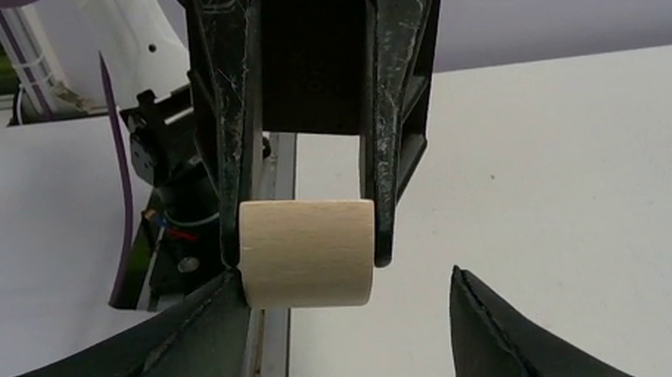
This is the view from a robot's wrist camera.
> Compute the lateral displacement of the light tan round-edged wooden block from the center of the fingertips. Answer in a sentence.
The lateral move that lines the hand up with the light tan round-edged wooden block is 9 mm left.
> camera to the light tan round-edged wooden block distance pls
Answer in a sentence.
The z-distance from the camera to the light tan round-edged wooden block is 129 mm.
